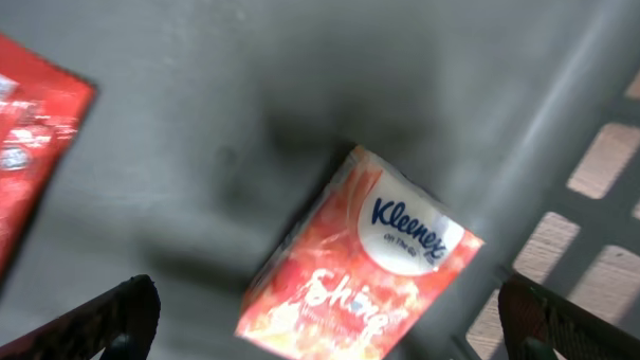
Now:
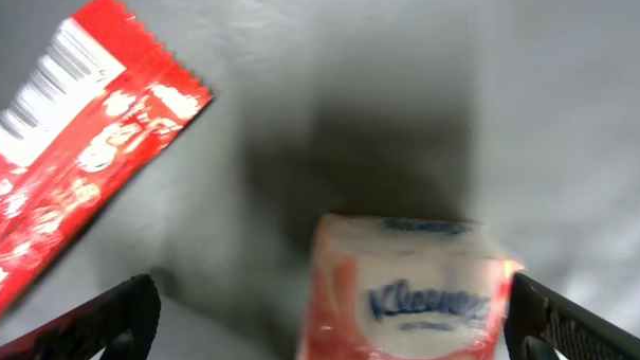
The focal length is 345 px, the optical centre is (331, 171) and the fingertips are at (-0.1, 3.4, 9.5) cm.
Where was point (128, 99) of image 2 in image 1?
[25, 106]
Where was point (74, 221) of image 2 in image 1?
[16, 214]
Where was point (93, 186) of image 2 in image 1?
[23, 183]
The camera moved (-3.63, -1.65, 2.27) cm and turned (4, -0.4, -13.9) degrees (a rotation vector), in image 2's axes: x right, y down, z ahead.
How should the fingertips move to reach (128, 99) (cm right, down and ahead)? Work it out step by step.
In image 1: (25, 106)
Lens distortion: small
Without the rotation = (25, 106) rotated by (-4, 0.4, 13.9) degrees = (56, 61)
Disparity in x = 56 - 128 = -72 px
Pixels from centre = 56 - 331 = -275 px
Depth = (focal length * move right - pixels from centre * move ahead) / disparity = (345 * (-3.63) - (-275) * 2.27) / (-72) = (-1252.35 - (-624.25)) / (-72) = -628.1 / (-72) = 8.7 cm
Right of the camera = (x - centre x) * depth / focal length = (128 - 331) * 8.7 / 345 = -5.1 cm
Down from the camera = (y - centre y) * depth / focal length = (99 - 171) * 8.7 / 345 = -1.8 cm
From the fingertips = (right, down, depth) - fingertips = (-5.1, -1.8, 8.7) - (-0.1, 3.4, 9.5) = (-5.0, -5.2, -0.8) cm
Between the fingers? no
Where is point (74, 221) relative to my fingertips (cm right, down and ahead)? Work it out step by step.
In image 1: (16, 214)
Lens distortion: small
Without the rotation = (16, 214) rotated by (-4, 0.4, 13.9) degrees = (15, 161)
Disparity in y = 161 - 221 = -60 px
Pixels from centre = 161 - 171 = -10 px
Depth = (focal length * move down - pixels from centre * move ahead) / disparity = (345 * (-1.65) - (-10) * 2.27) / (-60) = (-569.25 - (-22.7)) / (-60) = -546.55 / (-60) = 9.1 cm
Right of the camera = (x - centre x) * depth / focal length = (74 - 331) * 9.1 / 345 = -6.8 cm
Down from the camera = (y - centre y) * depth / focal length = (221 - 171) * 9.1 / 345 = 1.3 cm
From the fingertips = (right, down, depth) - fingertips = (-6.8, 1.3, 9.1) - (-0.1, 3.4, 9.5) = (-6.7, -2.1, -0.4) cm
Between the fingers? no
